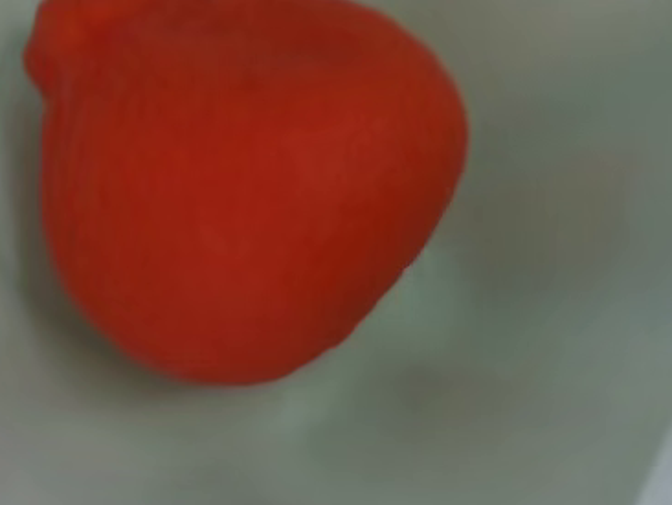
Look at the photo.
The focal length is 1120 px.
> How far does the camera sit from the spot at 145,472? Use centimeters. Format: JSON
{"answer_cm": 22.6}
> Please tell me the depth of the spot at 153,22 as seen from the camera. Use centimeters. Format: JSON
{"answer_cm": 22.0}
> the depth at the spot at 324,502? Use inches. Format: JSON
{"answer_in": 9.3}
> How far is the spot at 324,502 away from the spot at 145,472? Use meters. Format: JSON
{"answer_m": 0.038}
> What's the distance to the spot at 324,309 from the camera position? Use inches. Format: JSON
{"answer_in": 8.2}
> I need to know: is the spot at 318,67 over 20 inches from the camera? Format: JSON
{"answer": false}
